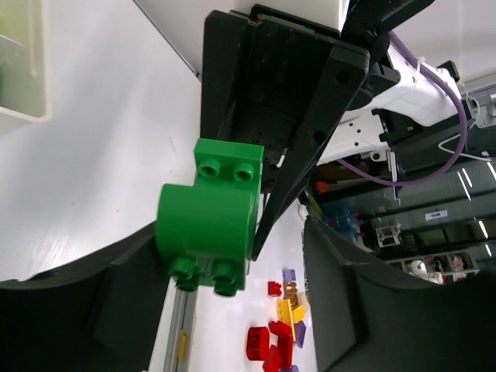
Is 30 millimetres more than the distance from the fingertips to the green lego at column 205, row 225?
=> No
